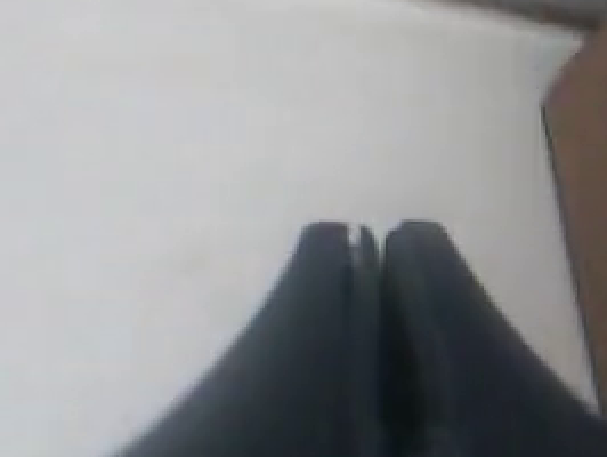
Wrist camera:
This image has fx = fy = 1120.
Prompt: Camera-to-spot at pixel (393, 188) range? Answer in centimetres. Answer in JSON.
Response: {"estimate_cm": 40.0}

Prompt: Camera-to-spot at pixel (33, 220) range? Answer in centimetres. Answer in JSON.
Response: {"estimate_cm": 36.9}

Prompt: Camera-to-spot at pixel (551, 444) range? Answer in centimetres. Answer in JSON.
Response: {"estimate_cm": 7.7}

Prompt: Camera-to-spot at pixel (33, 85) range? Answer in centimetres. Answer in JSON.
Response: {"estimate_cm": 38.3}

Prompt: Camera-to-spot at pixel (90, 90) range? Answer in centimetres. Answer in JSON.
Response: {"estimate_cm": 38.7}

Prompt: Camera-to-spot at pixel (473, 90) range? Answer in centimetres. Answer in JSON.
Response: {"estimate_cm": 42.1}

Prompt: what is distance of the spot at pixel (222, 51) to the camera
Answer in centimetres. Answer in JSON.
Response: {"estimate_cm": 40.3}

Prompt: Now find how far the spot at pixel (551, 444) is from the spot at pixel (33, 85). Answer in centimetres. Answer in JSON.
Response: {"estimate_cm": 33.1}

